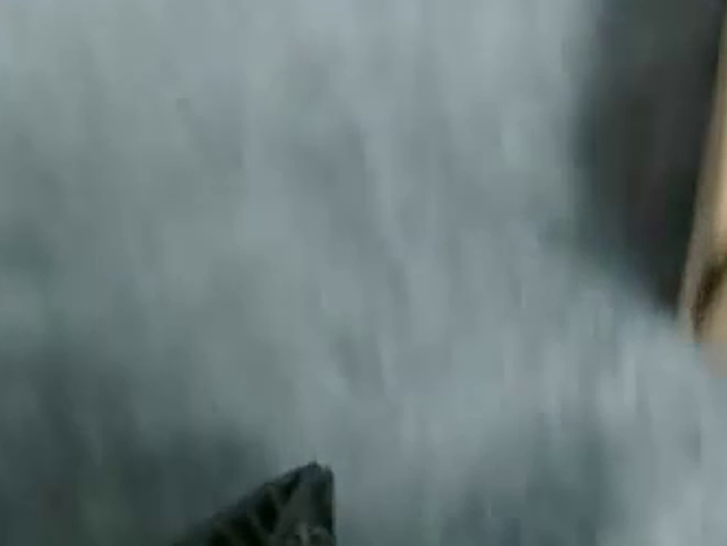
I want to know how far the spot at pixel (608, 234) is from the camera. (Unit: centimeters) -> 17.1 cm.
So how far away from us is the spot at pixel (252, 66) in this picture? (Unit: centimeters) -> 20.0 cm.
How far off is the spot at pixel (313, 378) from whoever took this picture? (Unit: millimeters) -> 168 mm.
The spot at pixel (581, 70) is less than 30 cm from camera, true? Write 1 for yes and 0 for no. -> 1
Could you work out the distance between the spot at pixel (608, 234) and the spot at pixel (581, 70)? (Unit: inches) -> 1.4 in.
